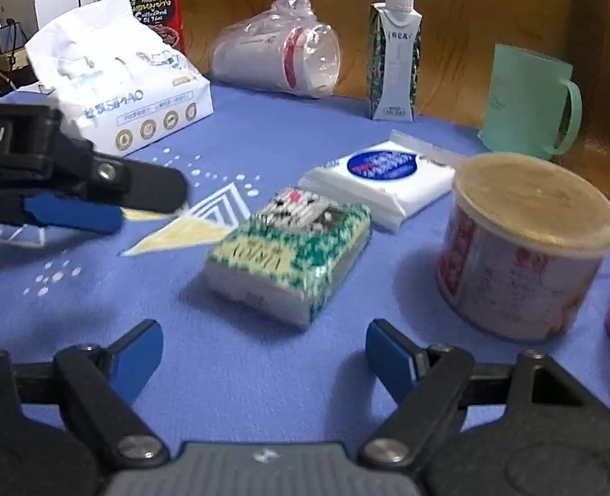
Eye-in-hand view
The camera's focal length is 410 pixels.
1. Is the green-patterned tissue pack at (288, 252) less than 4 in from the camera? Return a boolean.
False
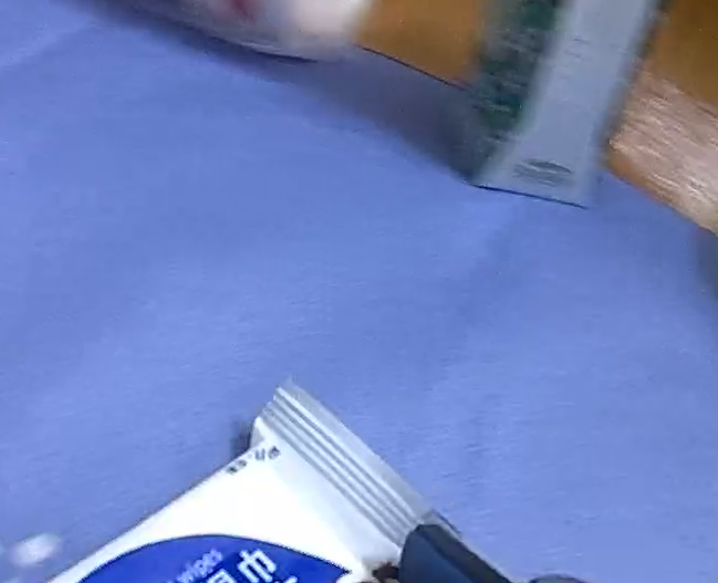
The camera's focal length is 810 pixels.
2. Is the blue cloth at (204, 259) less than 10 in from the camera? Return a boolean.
True
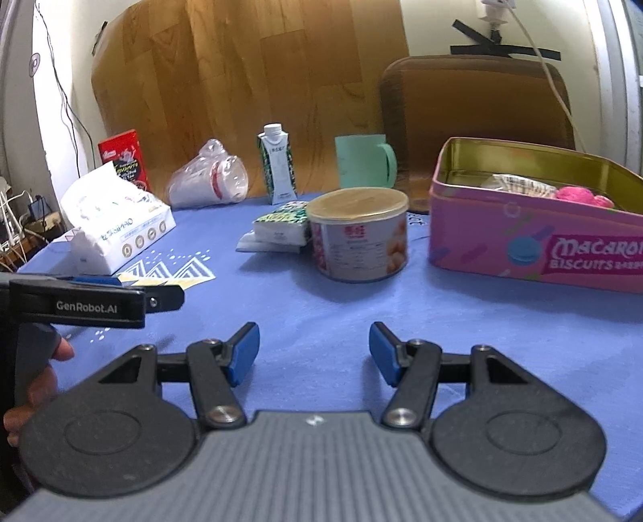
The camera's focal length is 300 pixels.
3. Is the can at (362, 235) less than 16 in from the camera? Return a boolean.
True
